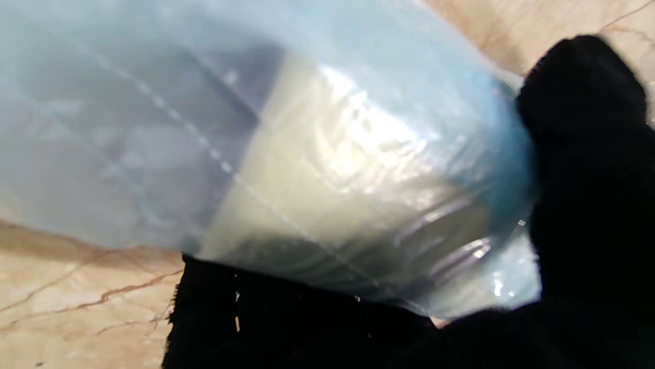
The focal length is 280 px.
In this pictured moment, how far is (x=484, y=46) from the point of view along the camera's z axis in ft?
0.382

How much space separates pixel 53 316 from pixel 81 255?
5.6cm

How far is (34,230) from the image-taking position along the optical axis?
11.5 cm

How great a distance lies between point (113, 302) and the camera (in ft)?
0.512

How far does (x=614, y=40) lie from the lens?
0.433ft

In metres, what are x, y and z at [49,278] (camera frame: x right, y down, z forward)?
(-0.134, 0.046, 0.133)

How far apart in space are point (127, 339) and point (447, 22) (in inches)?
9.95

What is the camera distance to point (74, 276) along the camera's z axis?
13.7 cm

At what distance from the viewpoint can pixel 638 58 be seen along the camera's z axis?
14.4 cm

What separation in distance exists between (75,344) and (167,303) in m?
0.067

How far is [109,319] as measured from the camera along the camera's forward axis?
6.50 inches

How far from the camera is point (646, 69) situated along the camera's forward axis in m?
0.151

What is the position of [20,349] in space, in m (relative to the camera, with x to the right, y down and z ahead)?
(-0.182, 0.098, 0.161)

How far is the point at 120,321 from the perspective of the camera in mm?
168

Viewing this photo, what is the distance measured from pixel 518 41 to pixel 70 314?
26.4 cm

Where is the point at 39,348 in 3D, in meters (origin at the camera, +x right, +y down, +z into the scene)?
(-0.174, 0.099, 0.165)

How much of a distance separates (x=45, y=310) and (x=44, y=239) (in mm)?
58

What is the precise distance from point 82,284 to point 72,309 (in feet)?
0.079

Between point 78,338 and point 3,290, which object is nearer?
point 3,290
